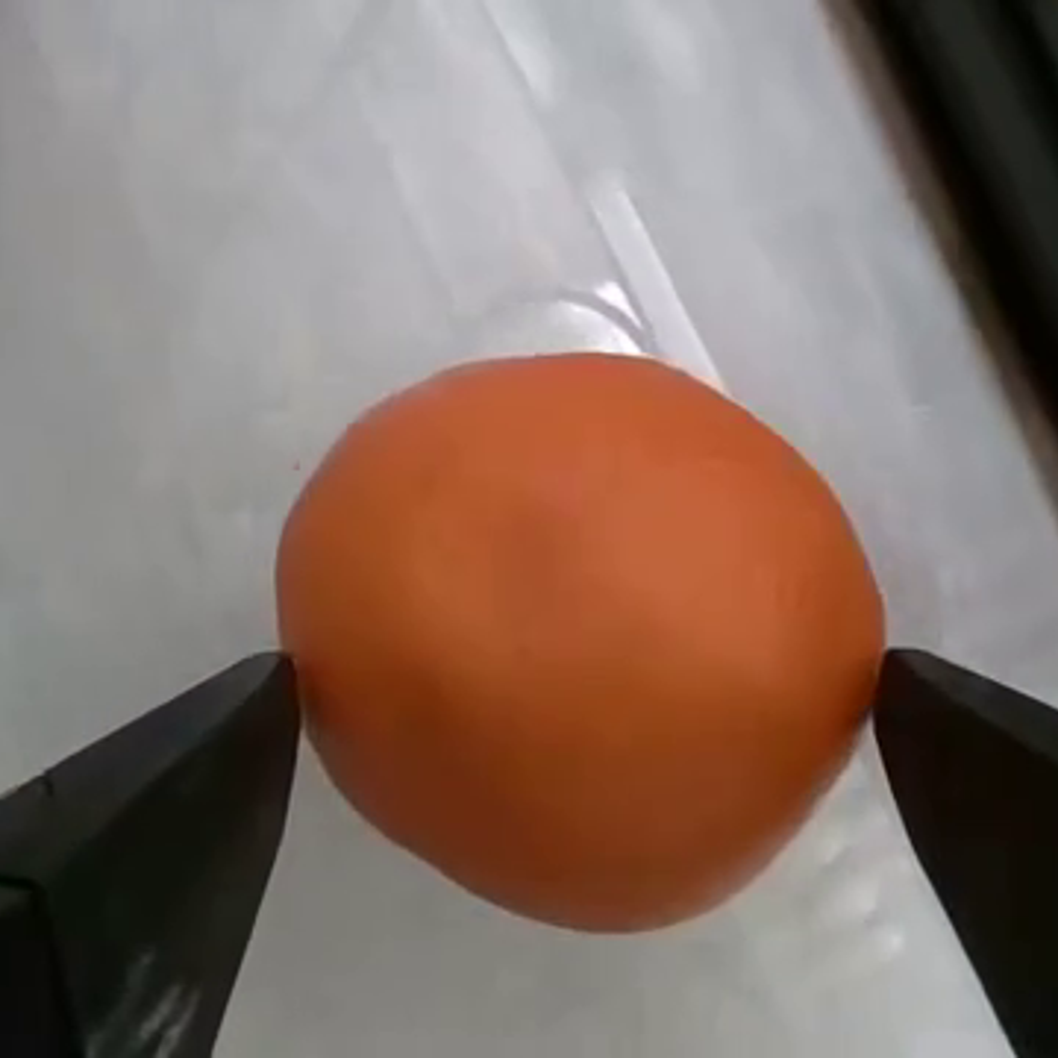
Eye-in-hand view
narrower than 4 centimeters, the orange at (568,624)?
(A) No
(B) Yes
(A)
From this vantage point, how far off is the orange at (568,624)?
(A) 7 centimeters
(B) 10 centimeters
(B)
